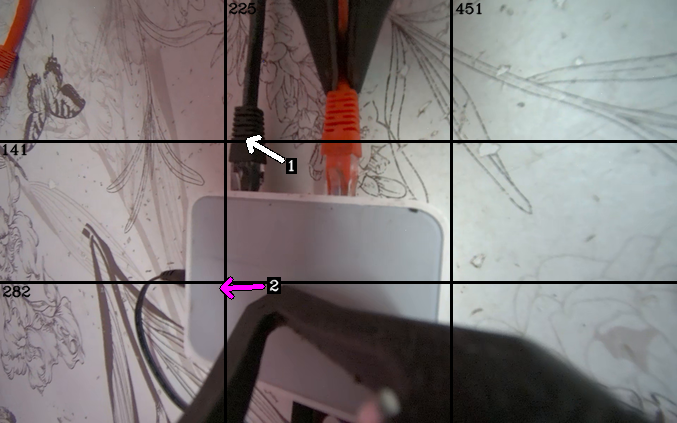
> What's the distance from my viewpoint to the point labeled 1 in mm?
99 mm
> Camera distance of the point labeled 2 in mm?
93 mm
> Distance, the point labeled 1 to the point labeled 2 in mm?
57 mm
